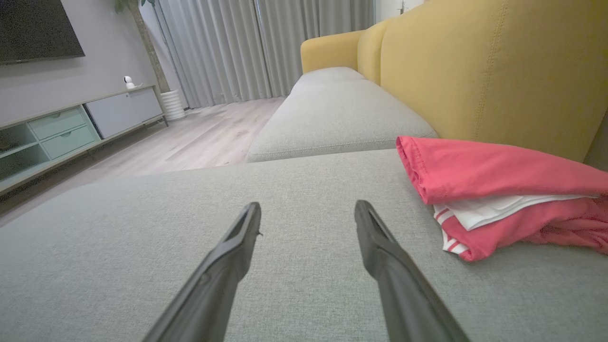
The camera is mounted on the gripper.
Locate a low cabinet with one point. (71, 128)
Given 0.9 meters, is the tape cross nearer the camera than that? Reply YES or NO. no tape cross in this image
